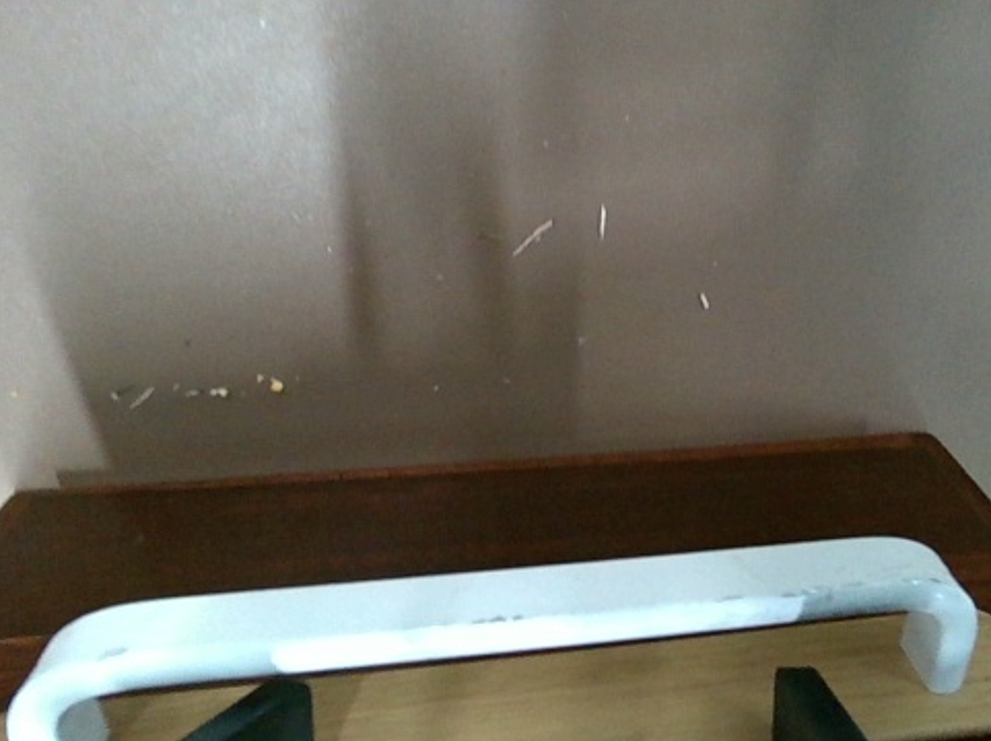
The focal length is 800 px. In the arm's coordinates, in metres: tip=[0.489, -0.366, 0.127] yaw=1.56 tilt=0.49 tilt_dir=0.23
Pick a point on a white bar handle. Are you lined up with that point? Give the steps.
White bar handle: at (501, 614)
Where the gripper would land: (541, 676)
Gap right in the image ≈ -0.006 m
Gap up in the image ≈ 0.030 m
Image right, in the arm's axes = (cos(yaw), sin(yaw)) = (cos(1.56), sin(1.56)) = (0.011, 1.000)
Image up, in the arm's axes = (-sin(yaw), cos(yaw)) = (-1.000, 0.011)
Move = gap right × image right + gap up × image up = -0.006 × (0.011, 1.000) + 0.030 × (-1.000, 0.011) = (-0.030, -0.006) m
New position = tip + move = (0.489, -0.366) + (-0.030, -0.006) = (0.459, -0.372) m
Distance to move = √((-0.030)² + (-0.006)²) = 0.031 m
Lined up (within 0.02 m)? 0.031 ≥ 0.02, so no
